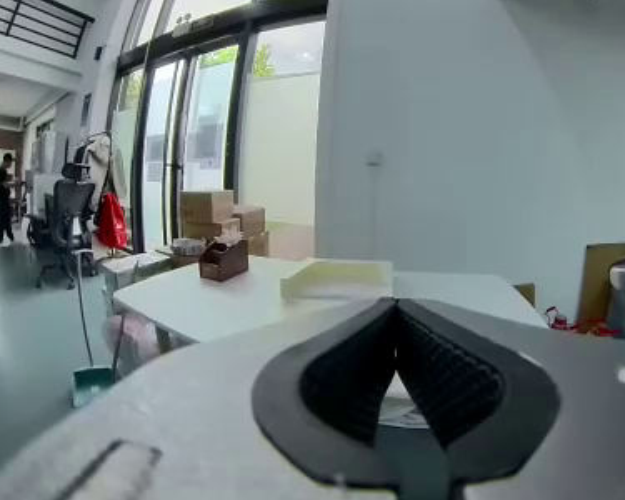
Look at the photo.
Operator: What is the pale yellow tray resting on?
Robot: A white table
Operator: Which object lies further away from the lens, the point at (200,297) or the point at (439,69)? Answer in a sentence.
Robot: Given the point at (200,297) and the point at (439,69), the farther one from the lens is the point at (439,69).
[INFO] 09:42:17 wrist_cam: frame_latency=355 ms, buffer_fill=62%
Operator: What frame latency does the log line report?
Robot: 355 ms
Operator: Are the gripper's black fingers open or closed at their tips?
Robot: Closed at the tips
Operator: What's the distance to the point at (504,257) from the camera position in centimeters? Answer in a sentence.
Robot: The estimated depth of the point at (504,257) from the camera is 118.5 centimeters.
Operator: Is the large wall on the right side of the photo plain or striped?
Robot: Plain
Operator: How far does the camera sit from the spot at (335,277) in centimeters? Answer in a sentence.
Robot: The distance between the lens and the spot at (335,277) is 89.1 centimeters.
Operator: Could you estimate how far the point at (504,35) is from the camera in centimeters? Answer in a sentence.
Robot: The point at (504,35) sits 82.2 centimeters from the camera.
